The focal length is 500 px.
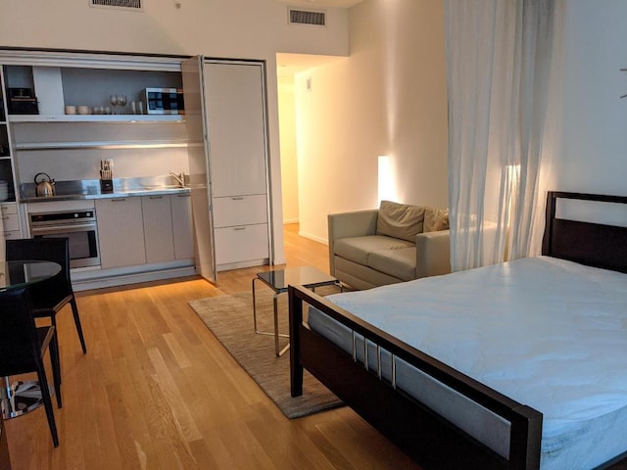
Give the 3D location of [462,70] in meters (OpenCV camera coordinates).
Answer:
(0.96, -1.06, 3.23)

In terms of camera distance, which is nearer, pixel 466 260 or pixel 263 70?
pixel 466 260

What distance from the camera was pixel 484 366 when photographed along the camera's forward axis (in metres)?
1.82

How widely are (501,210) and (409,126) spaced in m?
1.85

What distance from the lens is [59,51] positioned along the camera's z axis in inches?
186

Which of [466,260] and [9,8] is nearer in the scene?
[466,260]

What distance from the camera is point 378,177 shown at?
5.64 m

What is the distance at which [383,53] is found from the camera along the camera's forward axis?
5336mm

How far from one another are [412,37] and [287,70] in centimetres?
237

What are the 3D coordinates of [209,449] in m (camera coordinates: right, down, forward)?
(-0.49, 1.00, 2.33)

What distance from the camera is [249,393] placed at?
2855 mm

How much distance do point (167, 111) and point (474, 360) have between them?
4444 millimetres

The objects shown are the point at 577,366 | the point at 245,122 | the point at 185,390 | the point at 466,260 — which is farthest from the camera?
the point at 245,122

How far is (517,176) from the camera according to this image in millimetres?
3537

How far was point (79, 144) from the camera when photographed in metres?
5.05

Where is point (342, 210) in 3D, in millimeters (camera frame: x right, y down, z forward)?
(374, -323, 6480)

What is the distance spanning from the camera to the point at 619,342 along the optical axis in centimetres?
202

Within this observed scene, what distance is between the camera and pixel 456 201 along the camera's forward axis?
11.0 ft

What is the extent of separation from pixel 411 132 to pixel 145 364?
333cm

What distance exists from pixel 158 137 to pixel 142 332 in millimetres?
2618

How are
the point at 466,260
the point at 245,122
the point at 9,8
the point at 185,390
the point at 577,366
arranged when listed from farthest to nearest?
the point at 245,122 → the point at 9,8 → the point at 466,260 → the point at 185,390 → the point at 577,366

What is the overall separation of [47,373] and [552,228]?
3.55 m

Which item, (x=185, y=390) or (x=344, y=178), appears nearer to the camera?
(x=185, y=390)
